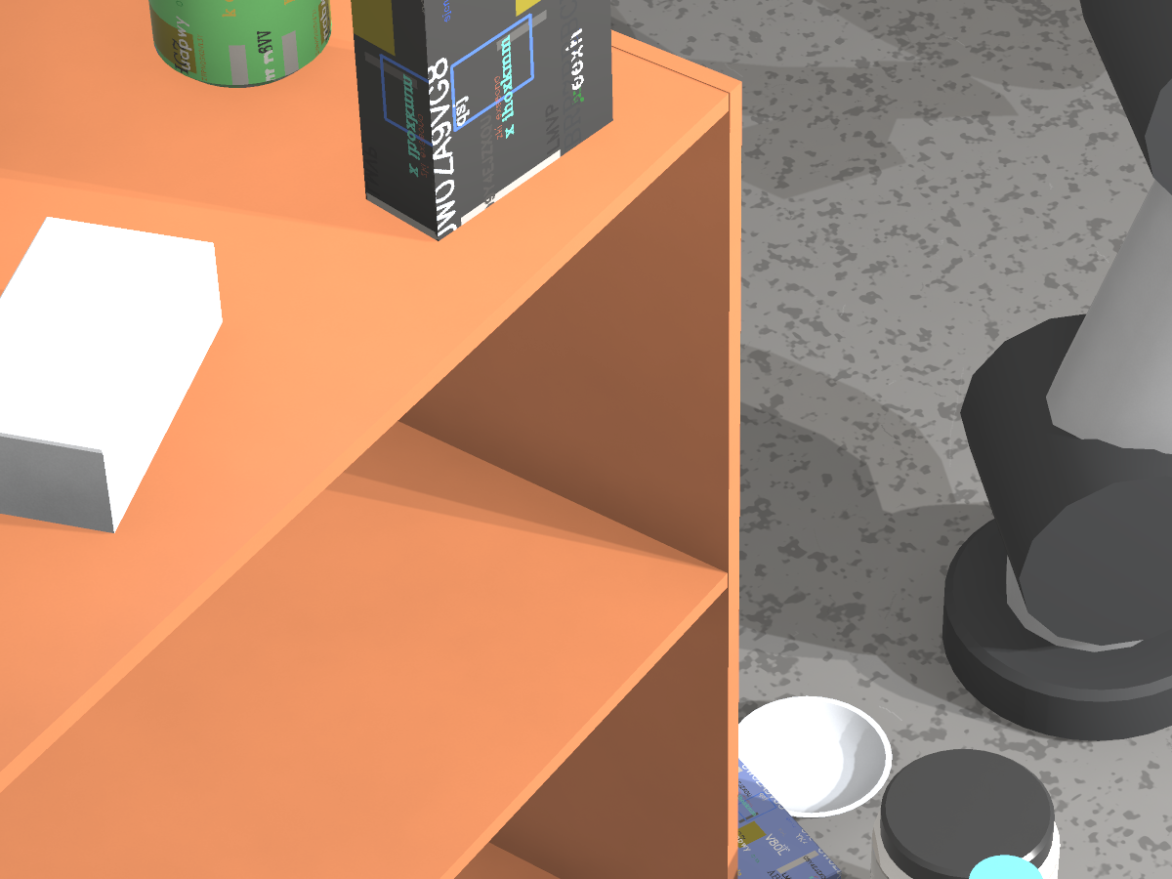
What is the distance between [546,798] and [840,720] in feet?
0.573

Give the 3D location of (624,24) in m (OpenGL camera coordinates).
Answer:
(0.023, 0.244, -2.345)

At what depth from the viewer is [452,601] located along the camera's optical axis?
1630 millimetres

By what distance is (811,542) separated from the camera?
2.018 metres

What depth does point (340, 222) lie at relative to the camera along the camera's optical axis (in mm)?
1421

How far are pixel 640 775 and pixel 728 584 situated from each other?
15.1 cm

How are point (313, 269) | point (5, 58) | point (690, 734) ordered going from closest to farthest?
point (313, 269) < point (5, 58) < point (690, 734)

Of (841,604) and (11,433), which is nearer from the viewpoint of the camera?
(11,433)

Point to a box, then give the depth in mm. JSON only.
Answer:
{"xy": [97, 364], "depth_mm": 1310}

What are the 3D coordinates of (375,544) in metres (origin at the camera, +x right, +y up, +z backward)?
(-0.087, -0.044, -1.655)

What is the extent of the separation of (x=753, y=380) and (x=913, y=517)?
0.434 ft

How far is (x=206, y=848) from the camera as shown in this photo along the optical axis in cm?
153.3

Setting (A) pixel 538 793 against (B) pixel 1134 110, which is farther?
(A) pixel 538 793

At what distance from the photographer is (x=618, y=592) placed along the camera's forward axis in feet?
5.352

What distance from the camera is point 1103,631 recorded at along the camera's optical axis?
1.873 metres

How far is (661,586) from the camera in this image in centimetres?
163.3

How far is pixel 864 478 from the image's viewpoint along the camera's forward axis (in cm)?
205.2

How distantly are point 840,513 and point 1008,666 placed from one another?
166 millimetres
